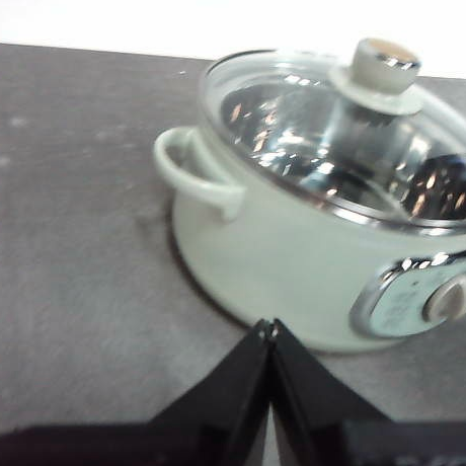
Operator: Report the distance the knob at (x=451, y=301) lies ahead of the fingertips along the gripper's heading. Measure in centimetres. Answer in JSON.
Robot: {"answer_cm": 15.4}
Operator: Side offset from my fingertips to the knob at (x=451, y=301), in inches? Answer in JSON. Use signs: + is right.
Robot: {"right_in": 4.7}
